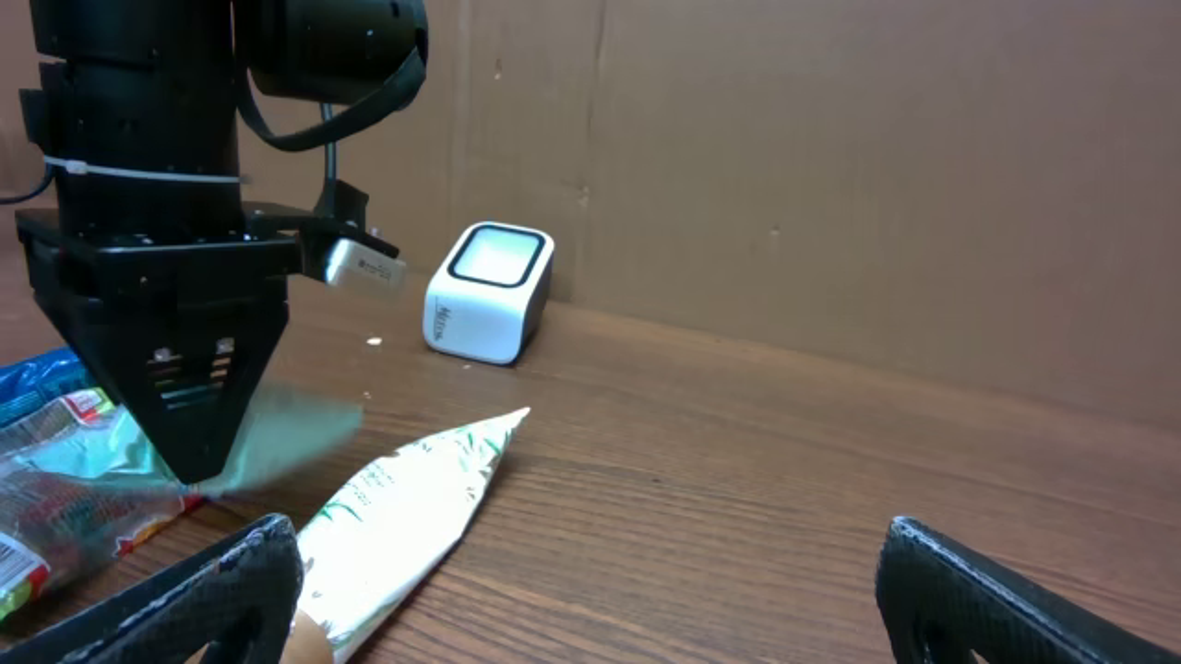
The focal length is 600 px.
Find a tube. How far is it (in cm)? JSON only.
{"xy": [379, 535], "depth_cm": 28.8}
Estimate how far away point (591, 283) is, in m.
0.65
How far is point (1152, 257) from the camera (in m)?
0.52
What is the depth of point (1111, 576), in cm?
37.3
